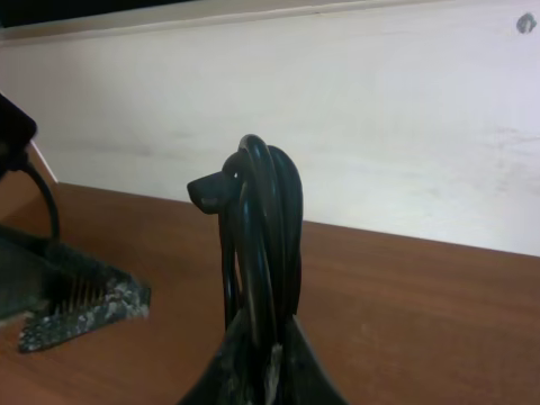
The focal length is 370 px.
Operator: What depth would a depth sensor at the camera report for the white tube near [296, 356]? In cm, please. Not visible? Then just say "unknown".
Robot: unknown
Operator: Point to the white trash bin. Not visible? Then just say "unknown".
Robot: unknown
Operator: Give the pixel coordinates of the white wall. Not visible? Then just say "unknown".
Robot: [366, 135]
Operator: When you look at this picture and think about how far things are from the camera, which would you say is nearer, point [196, 150] or point [367, 162]?
Robot: point [367, 162]
